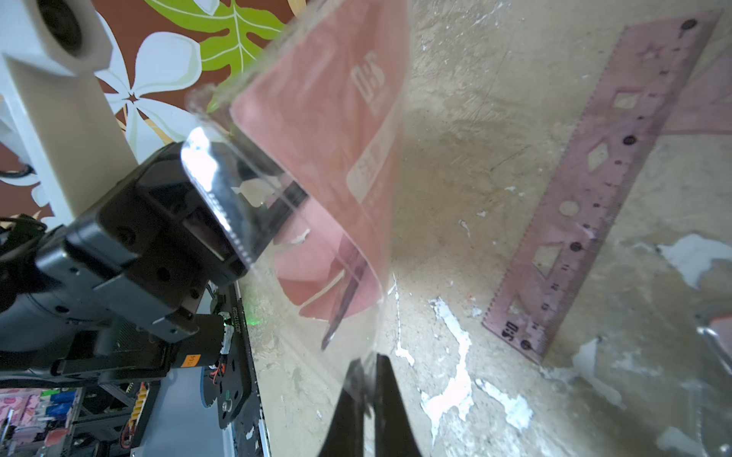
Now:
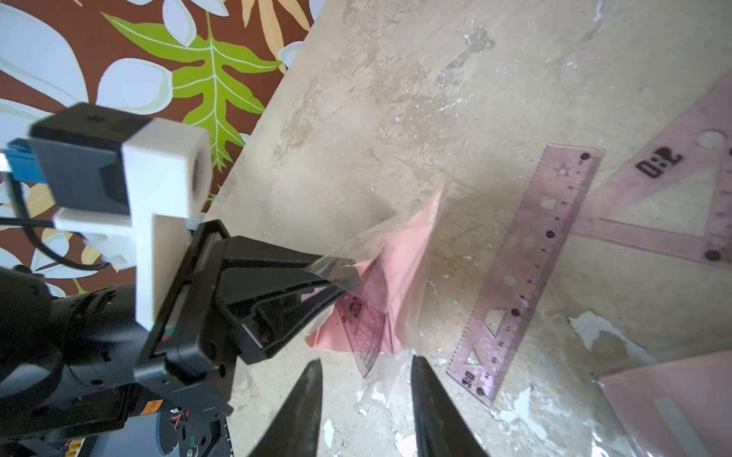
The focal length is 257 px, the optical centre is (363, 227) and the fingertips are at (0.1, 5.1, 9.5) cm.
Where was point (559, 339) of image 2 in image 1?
[643, 276]
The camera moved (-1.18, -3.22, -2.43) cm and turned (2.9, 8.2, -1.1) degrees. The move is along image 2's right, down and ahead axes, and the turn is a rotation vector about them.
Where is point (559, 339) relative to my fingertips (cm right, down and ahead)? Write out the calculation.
Match in image 1: (643, 276)
Lens distortion: small, but non-square pixels can throw off triangulation
Depth ≈ 14.2 cm
Right of the camera ≈ 10.8 cm
Down from the camera ≈ 5.8 cm
From the fingertips = (right, down, depth) - fingertips = (10.8, 5.8, 14.2) - (0.1, 5.1, 9.5) = (10.7, 0.7, 4.7) cm
Between the fingers? no
